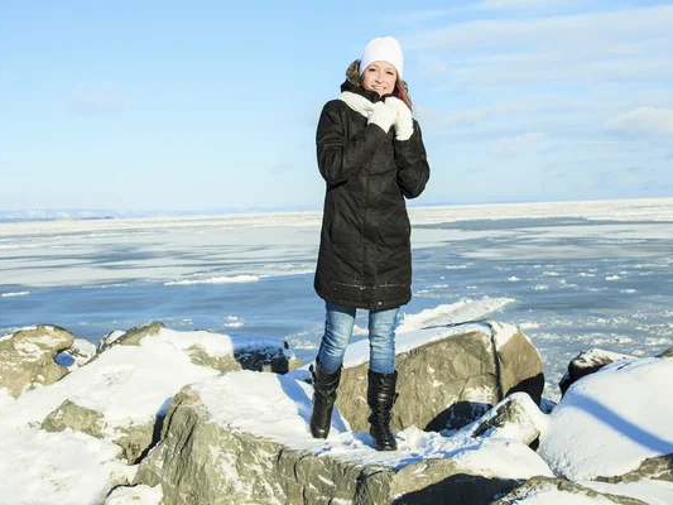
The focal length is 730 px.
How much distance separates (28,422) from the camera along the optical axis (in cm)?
471

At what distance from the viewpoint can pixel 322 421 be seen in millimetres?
3770

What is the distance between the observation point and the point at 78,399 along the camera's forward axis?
473 cm

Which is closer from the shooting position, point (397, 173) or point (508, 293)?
point (397, 173)

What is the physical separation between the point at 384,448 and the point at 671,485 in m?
1.39

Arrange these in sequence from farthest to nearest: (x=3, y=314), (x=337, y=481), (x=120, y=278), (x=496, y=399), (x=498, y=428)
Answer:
(x=120, y=278) → (x=3, y=314) → (x=496, y=399) → (x=498, y=428) → (x=337, y=481)

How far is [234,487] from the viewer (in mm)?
3717

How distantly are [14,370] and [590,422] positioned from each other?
4.30 metres

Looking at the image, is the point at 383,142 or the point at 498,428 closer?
the point at 383,142

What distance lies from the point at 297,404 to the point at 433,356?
126cm

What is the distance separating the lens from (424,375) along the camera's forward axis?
5060 mm

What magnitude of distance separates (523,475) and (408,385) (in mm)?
1853

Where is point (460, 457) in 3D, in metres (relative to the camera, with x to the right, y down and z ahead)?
(0.54, 0.90, 3.19)

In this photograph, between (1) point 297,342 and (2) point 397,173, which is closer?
(2) point 397,173

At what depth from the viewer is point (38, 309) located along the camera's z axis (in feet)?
38.5

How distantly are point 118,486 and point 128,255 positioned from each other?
19.7 metres

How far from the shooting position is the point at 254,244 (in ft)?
88.0

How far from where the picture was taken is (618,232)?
2740 centimetres

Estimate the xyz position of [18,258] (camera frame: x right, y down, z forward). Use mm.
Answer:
(-10154, 181, 23409)

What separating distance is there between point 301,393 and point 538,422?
4.66 ft

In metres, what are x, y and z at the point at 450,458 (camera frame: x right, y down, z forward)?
(0.49, 0.89, 3.11)

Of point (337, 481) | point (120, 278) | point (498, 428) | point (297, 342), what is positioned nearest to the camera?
point (337, 481)

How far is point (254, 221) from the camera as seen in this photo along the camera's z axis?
2343 inches
